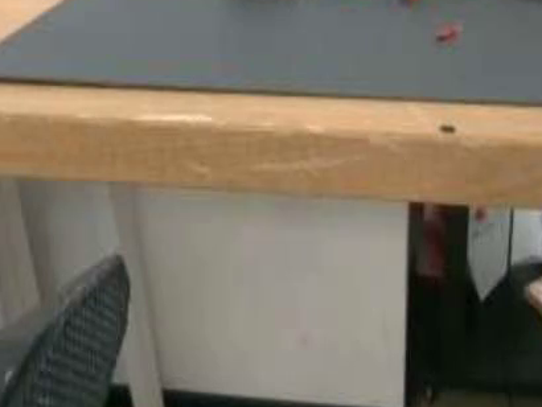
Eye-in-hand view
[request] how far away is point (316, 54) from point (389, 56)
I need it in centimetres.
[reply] About 3.5 centimetres.
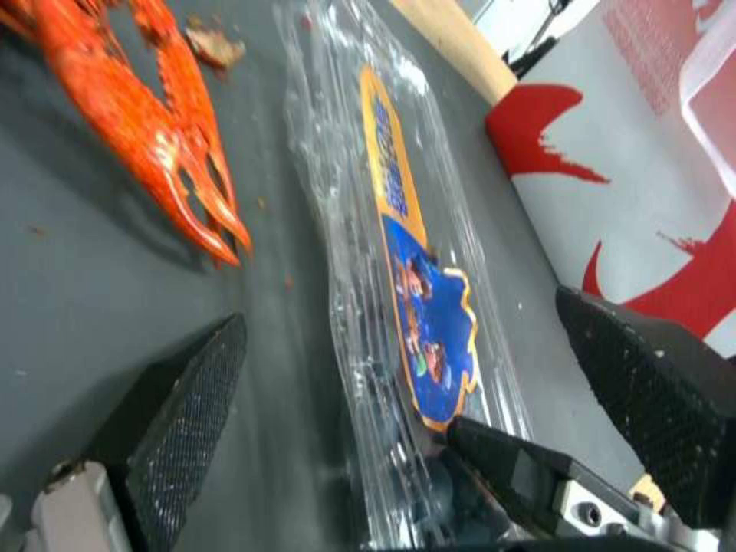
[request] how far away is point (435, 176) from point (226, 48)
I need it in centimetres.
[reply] About 16.6 centimetres.
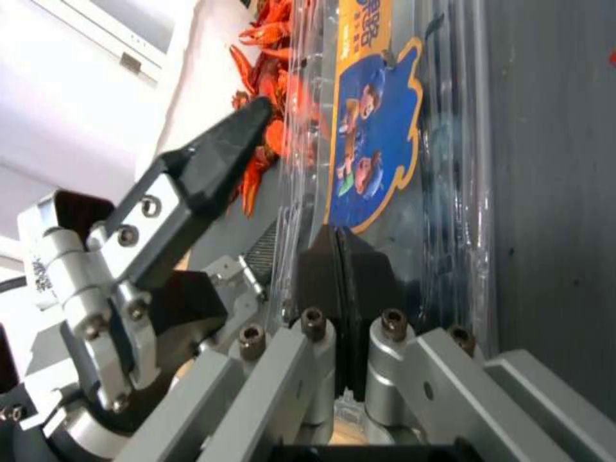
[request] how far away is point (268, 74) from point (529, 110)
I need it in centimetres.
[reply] About 21.4 centimetres.
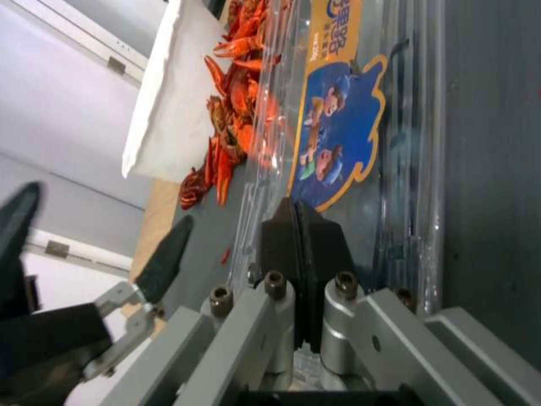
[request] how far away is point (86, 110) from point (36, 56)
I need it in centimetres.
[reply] About 14.7 centimetres.
